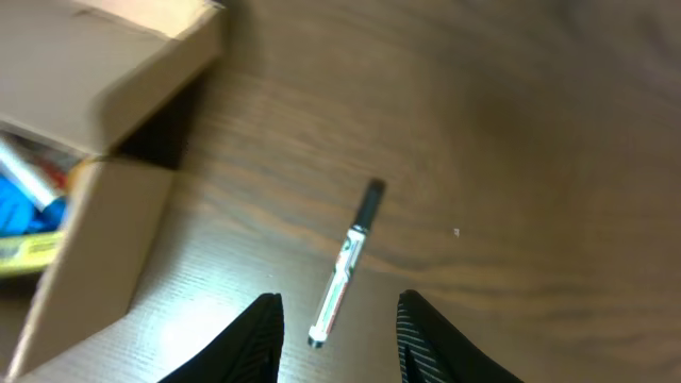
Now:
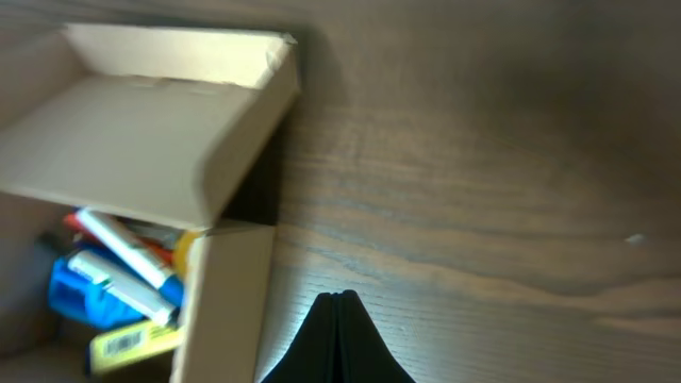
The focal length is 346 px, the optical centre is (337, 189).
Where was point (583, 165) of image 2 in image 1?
[434, 170]
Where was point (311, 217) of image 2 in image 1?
[209, 170]
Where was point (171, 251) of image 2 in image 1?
[65, 174]
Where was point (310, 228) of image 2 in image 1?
[207, 179]
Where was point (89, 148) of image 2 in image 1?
out of view
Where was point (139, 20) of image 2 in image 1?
out of view
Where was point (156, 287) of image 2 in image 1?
[44, 205]
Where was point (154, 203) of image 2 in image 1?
[52, 123]
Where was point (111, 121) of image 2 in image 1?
[18, 36]
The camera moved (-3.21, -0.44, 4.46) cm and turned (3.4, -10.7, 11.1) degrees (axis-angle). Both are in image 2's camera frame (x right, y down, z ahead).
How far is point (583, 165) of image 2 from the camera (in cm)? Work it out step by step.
Match in image 1: (434, 170)
Lens distortion: small
Corrected for the turn = (434, 170) rotated by (-3.4, 10.7, -11.1) degrees = (504, 164)
Disparity in x = 504 - 583 = -79 px
Pixels from centre = 504 - 337 = 167 px
Depth = (focal length * move right - pixels from centre * move ahead) / disparity = (346 * (-3.21) - 167 * 4.46) / (-79) = (-1110.66 - 744.82) / (-79) = -1855.48 / (-79) = 23.5 cm
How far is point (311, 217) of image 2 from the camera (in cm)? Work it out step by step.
Match in image 1: (209, 170)
Lens distortion: small
Corrected for the turn = (209, 170) rotated by (-3.4, 10.7, -11.1) degrees = (279, 209)
Disparity in x = 279 - 311 = -32 px
Pixels from centre = 279 - 337 = -58 px
Depth = (focal length * move right - pixels from centre * move ahead) / disparity = (346 * (-3.21) - (-58) * 4.46) / (-32) = (-1110.66 - (-258.68)) / (-32) = -851.98 / (-32) = 26.6 cm
